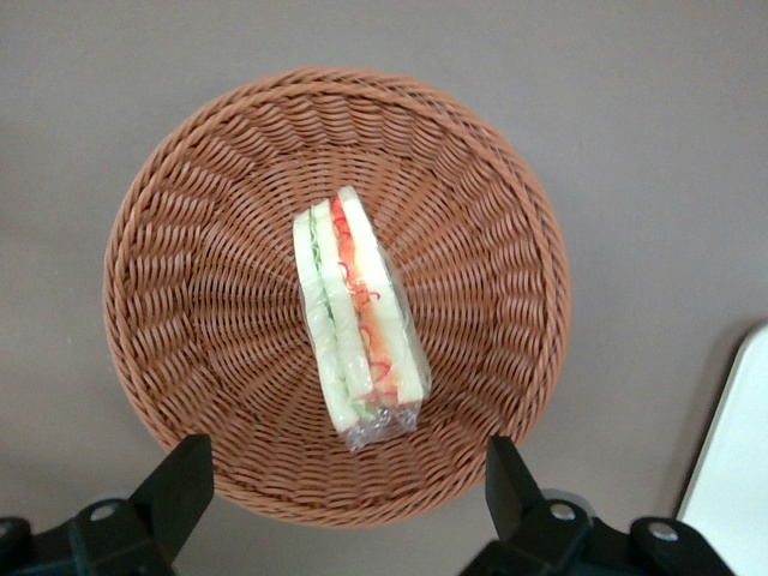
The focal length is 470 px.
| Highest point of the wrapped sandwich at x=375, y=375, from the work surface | 13 centimeters |
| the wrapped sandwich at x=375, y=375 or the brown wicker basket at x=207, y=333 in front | The wrapped sandwich |
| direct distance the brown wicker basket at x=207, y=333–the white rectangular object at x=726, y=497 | 42 centimeters |
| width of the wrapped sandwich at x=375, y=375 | 5 centimeters |
